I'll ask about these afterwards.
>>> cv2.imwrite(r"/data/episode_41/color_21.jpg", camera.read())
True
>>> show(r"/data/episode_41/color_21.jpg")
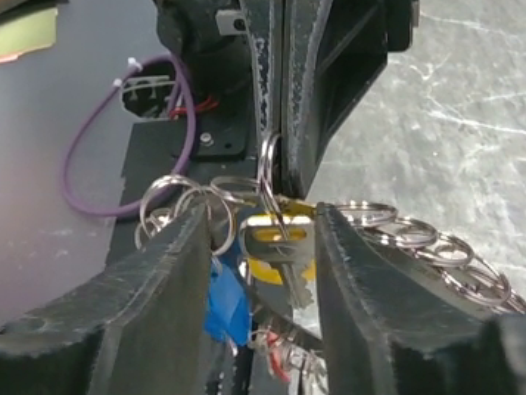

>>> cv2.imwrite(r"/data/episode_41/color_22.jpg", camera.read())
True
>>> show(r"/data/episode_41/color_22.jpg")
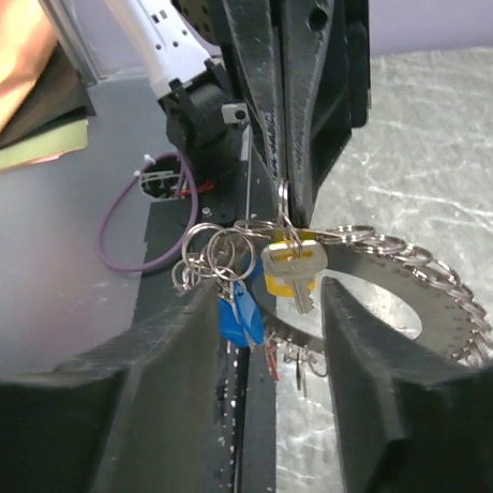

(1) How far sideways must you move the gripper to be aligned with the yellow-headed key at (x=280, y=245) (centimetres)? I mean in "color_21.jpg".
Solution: 0.5 cm right
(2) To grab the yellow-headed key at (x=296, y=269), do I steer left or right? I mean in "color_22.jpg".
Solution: Right
